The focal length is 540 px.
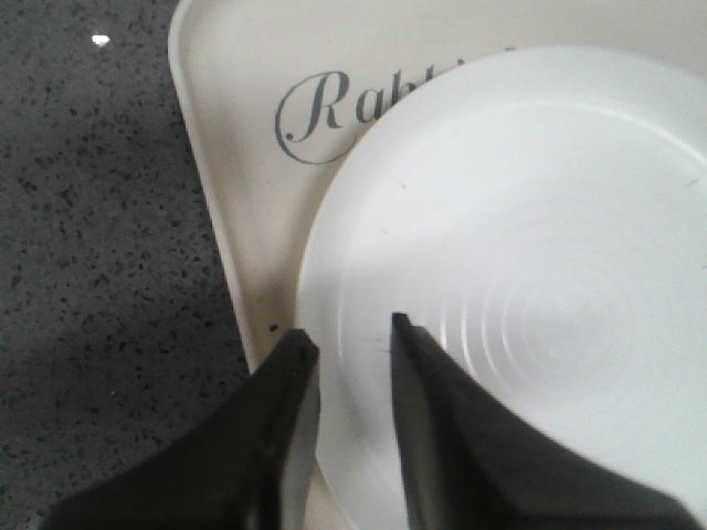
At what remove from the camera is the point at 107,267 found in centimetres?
16.9

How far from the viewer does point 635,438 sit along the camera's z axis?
0.198 metres

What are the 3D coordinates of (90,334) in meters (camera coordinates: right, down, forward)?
(-0.080, 0.028, 0.164)

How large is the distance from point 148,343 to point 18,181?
2.50 inches

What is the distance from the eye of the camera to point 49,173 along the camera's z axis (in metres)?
0.169

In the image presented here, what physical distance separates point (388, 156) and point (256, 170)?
4.6cm

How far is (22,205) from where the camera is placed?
6.54 inches

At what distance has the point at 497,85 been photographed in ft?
0.656

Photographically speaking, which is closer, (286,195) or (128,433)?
(128,433)

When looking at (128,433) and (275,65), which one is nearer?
(128,433)

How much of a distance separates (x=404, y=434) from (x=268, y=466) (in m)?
0.050

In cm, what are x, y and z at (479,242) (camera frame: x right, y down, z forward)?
(4.6, 0.1, 19.7)

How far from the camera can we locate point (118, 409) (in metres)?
0.163

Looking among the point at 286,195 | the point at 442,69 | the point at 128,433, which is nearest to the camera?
the point at 128,433

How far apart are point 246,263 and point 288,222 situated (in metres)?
0.020

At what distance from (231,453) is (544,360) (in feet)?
0.495

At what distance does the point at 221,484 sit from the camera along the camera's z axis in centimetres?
6.2

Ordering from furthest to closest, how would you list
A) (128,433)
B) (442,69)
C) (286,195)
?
1. (442,69)
2. (286,195)
3. (128,433)

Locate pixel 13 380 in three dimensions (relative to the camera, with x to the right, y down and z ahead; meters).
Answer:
(-0.098, 0.040, 0.158)

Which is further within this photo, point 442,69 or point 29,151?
point 442,69

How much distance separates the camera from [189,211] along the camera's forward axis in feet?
0.583

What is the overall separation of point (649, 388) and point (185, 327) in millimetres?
167

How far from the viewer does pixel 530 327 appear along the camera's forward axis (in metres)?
0.196
